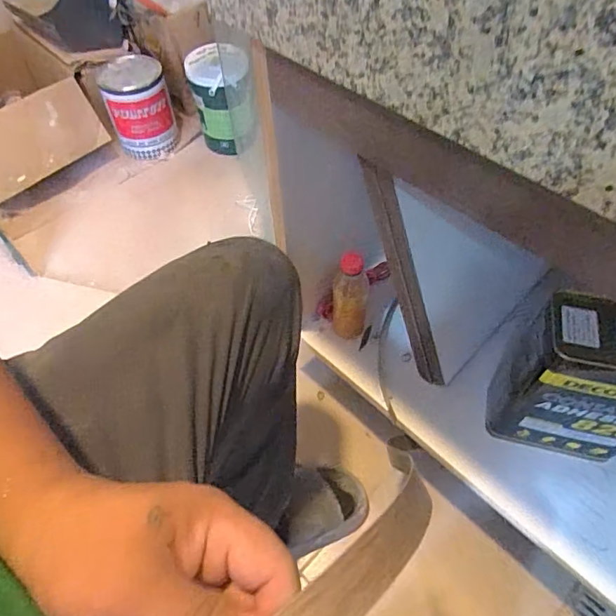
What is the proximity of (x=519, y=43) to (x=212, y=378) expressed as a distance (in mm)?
306

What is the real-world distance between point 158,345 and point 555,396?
0.430 metres

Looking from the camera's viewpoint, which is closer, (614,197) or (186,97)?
(614,197)

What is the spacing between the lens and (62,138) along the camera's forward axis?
3.845 ft

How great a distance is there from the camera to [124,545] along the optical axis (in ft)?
0.631

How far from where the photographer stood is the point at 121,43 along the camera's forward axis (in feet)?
4.151

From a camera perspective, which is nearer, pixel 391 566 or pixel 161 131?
pixel 391 566

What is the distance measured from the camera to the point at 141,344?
0.393m

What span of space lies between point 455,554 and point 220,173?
1.036 meters

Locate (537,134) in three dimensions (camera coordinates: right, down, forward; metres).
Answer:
(0.118, -0.089, 0.248)

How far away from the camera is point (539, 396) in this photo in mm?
545

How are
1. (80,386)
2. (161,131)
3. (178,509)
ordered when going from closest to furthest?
(178,509) → (80,386) → (161,131)

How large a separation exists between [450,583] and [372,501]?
162 mm

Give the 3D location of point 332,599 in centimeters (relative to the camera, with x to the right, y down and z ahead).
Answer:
(1.1, 12.7, 21.0)

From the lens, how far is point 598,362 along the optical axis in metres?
0.477

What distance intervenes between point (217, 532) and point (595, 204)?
24.5cm

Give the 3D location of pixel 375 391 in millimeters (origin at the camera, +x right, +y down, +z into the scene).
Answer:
(100, 123, 714)

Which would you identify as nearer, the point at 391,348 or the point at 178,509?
the point at 178,509

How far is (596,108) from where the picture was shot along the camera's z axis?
22.1 centimetres

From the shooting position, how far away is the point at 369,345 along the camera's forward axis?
75.4 cm

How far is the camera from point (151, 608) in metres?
0.184

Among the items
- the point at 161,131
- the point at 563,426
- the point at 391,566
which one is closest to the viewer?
the point at 391,566

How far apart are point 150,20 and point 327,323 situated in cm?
92.2
